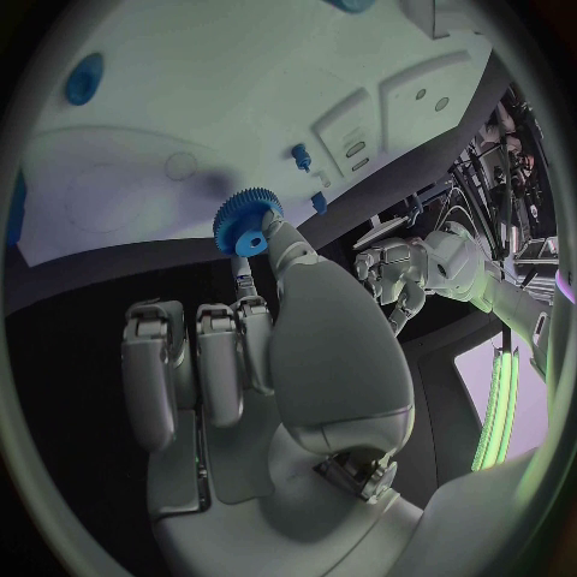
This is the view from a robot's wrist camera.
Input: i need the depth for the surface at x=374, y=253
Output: 22.9 cm
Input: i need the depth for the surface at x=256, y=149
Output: 11.5 cm
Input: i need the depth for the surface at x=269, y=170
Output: 14.5 cm
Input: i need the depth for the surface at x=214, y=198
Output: 14.5 cm
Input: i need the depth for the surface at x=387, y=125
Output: 11.6 cm
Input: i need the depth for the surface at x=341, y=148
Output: 13.8 cm
